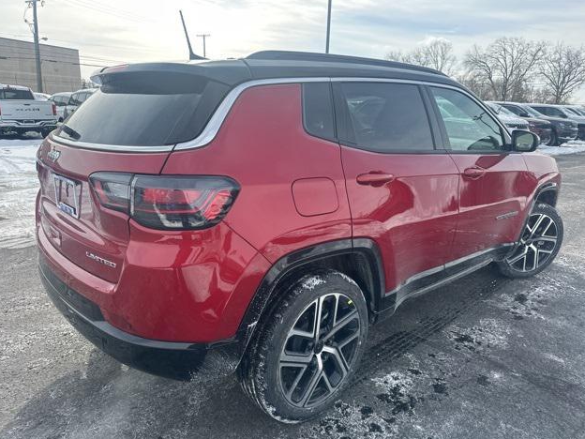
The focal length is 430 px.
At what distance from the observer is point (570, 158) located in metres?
15.8

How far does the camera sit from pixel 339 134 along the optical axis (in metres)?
2.28

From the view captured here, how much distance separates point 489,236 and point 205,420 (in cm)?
254

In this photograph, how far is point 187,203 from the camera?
175 cm

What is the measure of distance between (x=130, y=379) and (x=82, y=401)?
29cm

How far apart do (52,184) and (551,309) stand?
389 cm

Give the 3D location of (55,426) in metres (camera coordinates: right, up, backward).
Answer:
(-1.21, -1.06, -2.23)

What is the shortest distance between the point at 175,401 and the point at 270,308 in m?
0.88

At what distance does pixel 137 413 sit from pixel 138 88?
1712 mm

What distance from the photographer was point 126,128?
2053 millimetres

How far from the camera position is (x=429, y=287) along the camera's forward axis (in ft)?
9.93

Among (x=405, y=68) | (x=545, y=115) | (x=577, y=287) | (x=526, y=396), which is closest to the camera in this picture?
(x=526, y=396)

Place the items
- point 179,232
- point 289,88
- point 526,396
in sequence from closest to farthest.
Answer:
point 179,232, point 289,88, point 526,396

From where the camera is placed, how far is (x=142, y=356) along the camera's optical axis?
1906mm

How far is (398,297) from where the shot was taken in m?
2.73

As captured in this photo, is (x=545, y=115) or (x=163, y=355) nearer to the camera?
(x=163, y=355)

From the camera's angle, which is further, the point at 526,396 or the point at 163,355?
the point at 526,396

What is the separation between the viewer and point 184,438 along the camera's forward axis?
7.18 feet

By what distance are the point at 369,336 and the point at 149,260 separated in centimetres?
197

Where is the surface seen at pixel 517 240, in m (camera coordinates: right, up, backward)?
(2.03, -0.19, -3.91)

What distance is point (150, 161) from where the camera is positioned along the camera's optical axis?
5.90 ft

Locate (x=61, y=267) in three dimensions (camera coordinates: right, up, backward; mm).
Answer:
(-1166, -244, -2198)

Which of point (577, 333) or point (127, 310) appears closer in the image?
point (127, 310)
